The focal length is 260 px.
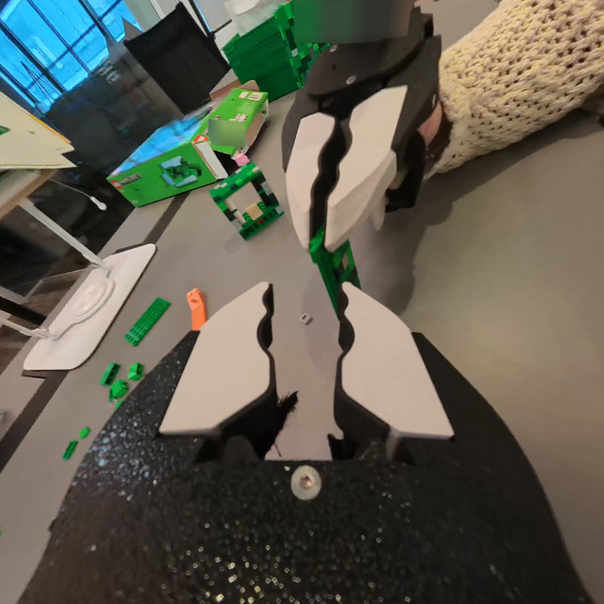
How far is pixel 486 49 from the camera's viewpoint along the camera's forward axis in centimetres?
20.3

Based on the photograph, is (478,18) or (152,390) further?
(478,18)

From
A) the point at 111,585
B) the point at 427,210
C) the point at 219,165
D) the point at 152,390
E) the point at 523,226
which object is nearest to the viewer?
the point at 111,585

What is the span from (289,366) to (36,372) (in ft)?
1.321

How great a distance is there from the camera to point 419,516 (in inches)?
1.76

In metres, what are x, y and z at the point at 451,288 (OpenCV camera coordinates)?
(0.111, -0.010, 0.190)

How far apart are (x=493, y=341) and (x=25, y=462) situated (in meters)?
0.448

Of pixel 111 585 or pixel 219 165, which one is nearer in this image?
pixel 111 585

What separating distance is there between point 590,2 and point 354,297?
0.271 metres

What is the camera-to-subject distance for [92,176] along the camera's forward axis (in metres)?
3.062

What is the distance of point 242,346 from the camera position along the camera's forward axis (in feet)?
0.285

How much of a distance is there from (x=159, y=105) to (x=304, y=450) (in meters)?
4.564

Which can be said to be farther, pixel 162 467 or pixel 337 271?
pixel 337 271

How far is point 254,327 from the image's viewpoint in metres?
0.095

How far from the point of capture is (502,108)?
8.20 inches

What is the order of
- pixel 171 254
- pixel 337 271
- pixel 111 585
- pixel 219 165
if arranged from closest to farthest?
pixel 111 585 → pixel 337 271 → pixel 171 254 → pixel 219 165

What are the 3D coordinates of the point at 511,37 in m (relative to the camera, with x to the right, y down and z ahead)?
(0.159, -0.201, 0.196)

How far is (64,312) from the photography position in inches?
16.96

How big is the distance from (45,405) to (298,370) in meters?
0.336

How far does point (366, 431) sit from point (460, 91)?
269mm

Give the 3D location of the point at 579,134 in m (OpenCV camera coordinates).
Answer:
(0.239, -0.144, 0.221)

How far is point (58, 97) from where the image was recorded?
3568mm

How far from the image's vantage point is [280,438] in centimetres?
17.9
